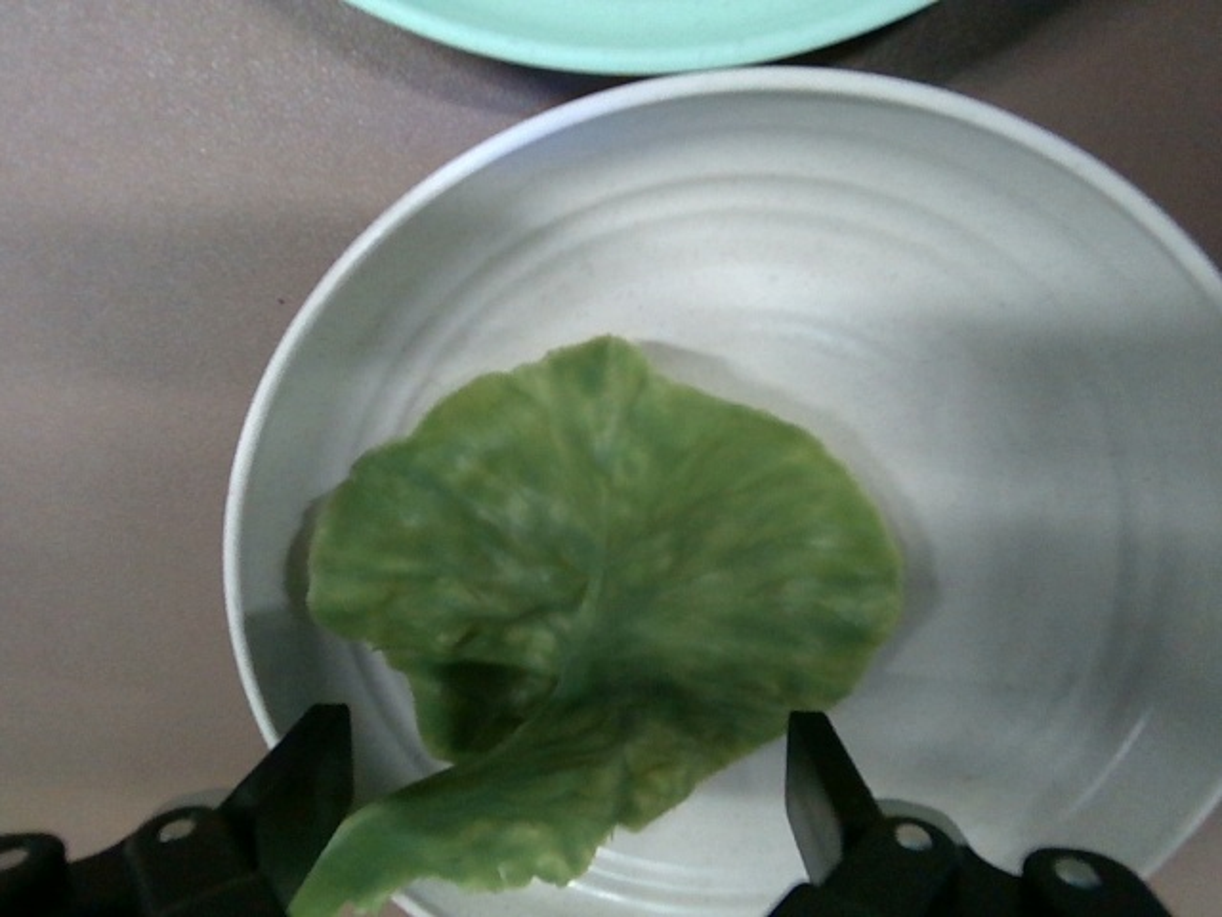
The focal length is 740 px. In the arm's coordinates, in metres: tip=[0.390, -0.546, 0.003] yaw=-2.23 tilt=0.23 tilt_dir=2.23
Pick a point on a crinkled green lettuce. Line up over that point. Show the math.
Crinkled green lettuce: pixel (613, 568)
Where the gripper would land: (570, 746)
Offset right in the picture ≈ 0.010 m
Offset up in the picture ≈ 0.044 m
Picture right, in the arm's axes = (cos(yaw), sin(yaw)) = (cos(-2.23), sin(-2.23)) = (-0.612, -0.790)
Picture up, in the arm's axes = (-sin(yaw), cos(yaw)) = (0.790, -0.612)
Move = offset right * picture right + offset up * picture up = 0.010 * (-0.612, -0.790) + 0.044 * (0.790, -0.612) = (0.029, -0.035) m
Goal = tip + move = (0.390, -0.546) + (0.029, -0.035) = (0.419, -0.581) m
Length of the move = sqrt(0.029^2 + (-0.035)^2) = 0.045 m
Lined up before the move (within 0.02 m)? 0.045 >= 0.02, so no
